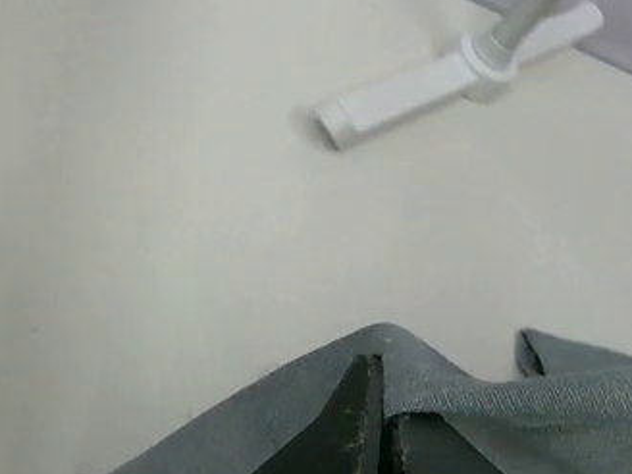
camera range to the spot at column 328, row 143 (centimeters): 52.1
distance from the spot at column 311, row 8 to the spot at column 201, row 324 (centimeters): 28.7
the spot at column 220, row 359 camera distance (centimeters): 40.8
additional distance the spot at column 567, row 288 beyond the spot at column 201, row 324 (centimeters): 13.0
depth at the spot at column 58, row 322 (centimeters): 38.5
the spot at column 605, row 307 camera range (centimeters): 55.1
